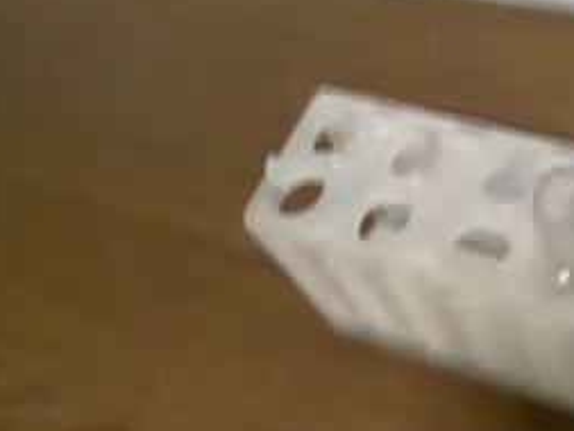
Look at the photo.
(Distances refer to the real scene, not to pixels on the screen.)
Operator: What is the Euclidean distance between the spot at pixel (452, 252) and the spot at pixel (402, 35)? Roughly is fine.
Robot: around 205 mm
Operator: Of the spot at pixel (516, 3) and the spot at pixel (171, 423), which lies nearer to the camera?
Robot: the spot at pixel (171, 423)
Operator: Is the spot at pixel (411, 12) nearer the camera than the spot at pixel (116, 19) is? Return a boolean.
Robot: true
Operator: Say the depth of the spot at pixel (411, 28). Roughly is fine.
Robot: around 389 mm
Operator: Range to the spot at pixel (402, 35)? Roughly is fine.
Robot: around 389 mm
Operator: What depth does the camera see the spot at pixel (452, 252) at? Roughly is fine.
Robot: around 213 mm
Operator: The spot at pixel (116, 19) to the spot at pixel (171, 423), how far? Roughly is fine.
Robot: around 264 mm
